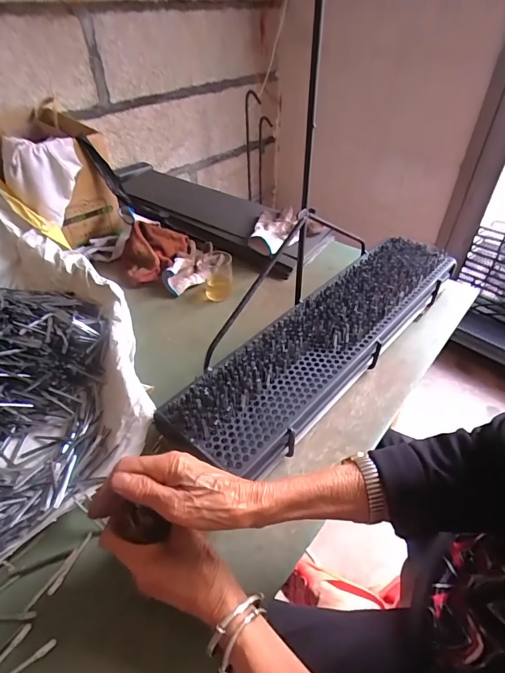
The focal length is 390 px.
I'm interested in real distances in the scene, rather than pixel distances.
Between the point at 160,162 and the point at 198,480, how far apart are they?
1302mm

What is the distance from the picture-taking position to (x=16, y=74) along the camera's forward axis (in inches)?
35.43

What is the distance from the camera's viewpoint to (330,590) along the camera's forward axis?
73.9 cm

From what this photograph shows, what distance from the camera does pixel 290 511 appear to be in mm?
344

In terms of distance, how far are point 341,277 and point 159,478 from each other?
45.9cm

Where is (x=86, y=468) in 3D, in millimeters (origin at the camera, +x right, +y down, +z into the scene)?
(-207, 164, 482)

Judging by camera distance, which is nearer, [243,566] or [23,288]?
[243,566]

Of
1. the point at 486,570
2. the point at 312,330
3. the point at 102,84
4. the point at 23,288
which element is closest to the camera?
the point at 486,570

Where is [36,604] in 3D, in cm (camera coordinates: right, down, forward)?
(-21.6, 26.8, 38.7)

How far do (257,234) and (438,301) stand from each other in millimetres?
391

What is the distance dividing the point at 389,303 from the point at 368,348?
0.095m

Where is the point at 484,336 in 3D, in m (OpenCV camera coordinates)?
(0.829, 0.001, 1.384)

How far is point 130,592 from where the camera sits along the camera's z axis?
15.07 inches

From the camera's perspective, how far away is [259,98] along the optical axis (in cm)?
133.9

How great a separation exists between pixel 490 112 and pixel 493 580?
1.311 m

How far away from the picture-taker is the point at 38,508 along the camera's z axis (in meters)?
0.453

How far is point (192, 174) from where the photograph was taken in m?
1.435

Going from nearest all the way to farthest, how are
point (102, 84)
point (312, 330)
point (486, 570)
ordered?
point (486, 570) < point (312, 330) < point (102, 84)

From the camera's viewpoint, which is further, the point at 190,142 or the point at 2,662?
the point at 190,142

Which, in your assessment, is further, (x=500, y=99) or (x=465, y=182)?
(x=465, y=182)

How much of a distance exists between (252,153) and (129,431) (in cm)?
135.7

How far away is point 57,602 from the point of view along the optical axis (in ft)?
1.270

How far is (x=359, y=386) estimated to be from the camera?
0.588 m
